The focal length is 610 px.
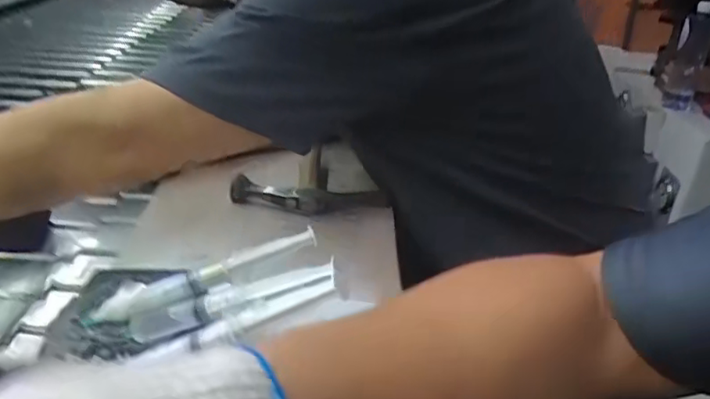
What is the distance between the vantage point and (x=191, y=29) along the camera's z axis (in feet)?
6.219

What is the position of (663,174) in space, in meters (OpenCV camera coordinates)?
(0.687, -0.057, 1.368)

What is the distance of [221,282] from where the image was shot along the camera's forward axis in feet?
1.401

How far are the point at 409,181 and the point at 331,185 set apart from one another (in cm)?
20.4

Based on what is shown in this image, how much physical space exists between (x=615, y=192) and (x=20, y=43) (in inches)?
58.35

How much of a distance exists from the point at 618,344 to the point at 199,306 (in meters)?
0.235

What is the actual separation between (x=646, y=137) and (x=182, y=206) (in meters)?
1.082

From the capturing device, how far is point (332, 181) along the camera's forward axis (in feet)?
2.673

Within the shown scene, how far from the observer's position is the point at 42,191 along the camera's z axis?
0.506 metres

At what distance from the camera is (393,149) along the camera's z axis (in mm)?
615

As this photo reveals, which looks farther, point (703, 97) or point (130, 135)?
point (703, 97)

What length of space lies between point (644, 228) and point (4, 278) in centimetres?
69.9

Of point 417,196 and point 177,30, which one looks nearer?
point 417,196

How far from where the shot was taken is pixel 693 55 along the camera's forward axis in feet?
4.471

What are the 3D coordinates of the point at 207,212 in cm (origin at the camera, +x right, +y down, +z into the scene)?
(-15.5, 1.4, 64.6)

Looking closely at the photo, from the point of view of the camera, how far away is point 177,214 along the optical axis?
0.649 meters

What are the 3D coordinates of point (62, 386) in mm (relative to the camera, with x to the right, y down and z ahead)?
(-82, 53, 172)

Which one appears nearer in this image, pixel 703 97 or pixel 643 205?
pixel 643 205

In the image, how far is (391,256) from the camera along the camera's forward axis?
1.942ft

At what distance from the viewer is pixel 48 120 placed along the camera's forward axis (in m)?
0.468

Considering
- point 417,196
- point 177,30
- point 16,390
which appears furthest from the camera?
point 177,30

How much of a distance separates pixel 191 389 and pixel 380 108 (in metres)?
0.435

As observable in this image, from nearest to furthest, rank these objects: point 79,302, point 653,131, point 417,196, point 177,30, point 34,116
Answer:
point 79,302, point 34,116, point 417,196, point 653,131, point 177,30
